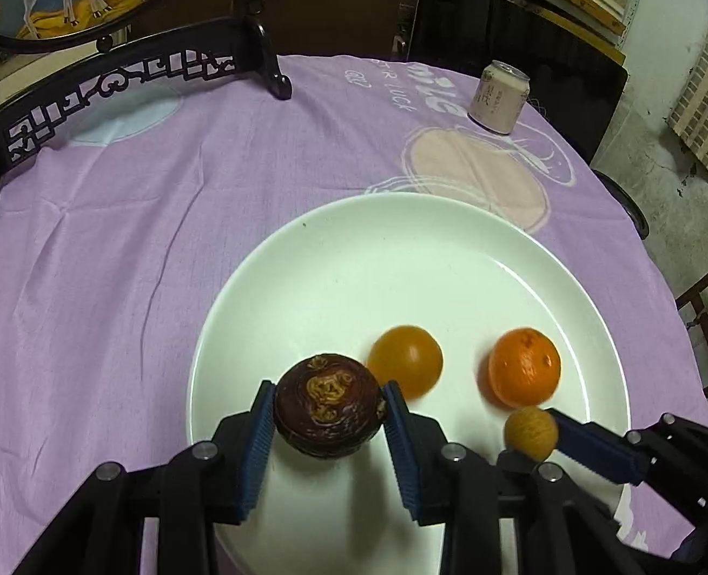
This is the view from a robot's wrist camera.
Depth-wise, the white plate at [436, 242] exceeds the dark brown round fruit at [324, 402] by 10.9 centimetres.
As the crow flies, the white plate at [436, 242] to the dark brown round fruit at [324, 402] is 14.3 centimetres.
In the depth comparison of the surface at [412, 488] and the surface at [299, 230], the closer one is the surface at [412, 488].
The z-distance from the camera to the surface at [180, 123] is 28.7 centimetres.
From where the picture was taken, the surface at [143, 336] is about 15.6 centimetres away.
